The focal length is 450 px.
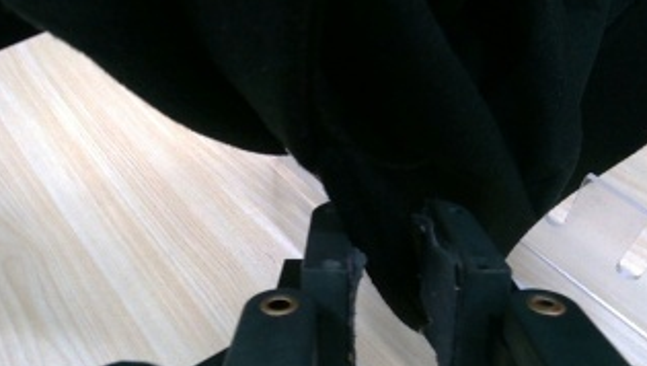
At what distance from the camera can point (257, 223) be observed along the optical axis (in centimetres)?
25.8

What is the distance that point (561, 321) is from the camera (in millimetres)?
64

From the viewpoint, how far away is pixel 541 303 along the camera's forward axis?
0.228ft

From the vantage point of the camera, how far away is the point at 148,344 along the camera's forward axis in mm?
218

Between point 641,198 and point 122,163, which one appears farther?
point 122,163

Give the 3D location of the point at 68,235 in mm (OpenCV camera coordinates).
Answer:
(-145, 30, 261)

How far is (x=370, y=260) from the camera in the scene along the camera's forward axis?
0.296 feet

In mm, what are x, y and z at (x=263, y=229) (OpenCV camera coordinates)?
(-33, 26, 255)

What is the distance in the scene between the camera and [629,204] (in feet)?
0.565

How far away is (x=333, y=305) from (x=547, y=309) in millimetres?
35

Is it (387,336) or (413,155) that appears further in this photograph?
(387,336)

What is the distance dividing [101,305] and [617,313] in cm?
25.9

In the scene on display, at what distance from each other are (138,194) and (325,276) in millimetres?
230

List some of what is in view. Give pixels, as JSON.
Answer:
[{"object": "cloth", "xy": [397, 116]}]

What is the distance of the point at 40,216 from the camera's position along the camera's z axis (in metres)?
0.270

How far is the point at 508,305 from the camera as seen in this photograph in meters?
0.070

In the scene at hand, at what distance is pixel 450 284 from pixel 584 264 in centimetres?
17.2

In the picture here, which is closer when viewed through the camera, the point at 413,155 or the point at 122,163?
the point at 413,155
